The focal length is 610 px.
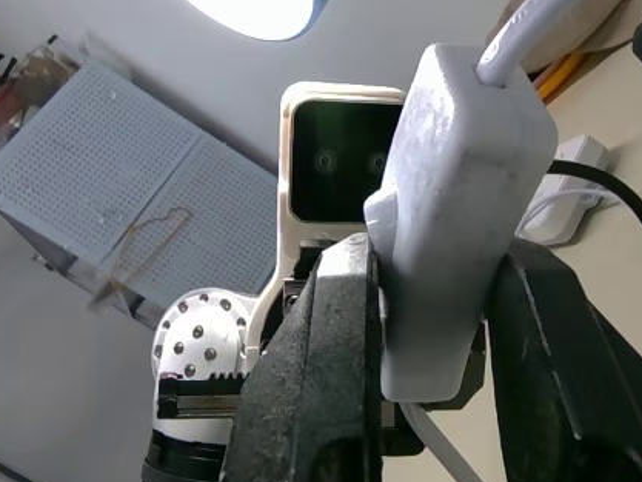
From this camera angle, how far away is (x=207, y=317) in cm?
31.5

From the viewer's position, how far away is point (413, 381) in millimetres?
110

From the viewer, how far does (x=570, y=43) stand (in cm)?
58.4

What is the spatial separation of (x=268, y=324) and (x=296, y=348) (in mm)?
181

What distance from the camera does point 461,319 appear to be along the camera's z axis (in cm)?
9.2

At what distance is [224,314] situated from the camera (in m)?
0.32

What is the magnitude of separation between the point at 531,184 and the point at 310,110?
118mm

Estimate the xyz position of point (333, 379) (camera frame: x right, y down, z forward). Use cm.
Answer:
(0.1, 1.5, 6.6)

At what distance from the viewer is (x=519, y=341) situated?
2.96 inches

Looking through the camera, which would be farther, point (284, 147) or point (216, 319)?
point (216, 319)

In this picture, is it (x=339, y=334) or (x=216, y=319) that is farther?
(x=216, y=319)

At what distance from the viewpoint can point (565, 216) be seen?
1.394 feet

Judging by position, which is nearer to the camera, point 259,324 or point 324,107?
point 324,107

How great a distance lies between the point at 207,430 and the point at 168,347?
4.6 cm

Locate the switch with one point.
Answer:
(454, 219)

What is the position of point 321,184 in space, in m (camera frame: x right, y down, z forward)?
(0.000, -0.018, 0.191)

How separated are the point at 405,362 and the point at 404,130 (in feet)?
0.13

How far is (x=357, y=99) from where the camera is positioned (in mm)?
183
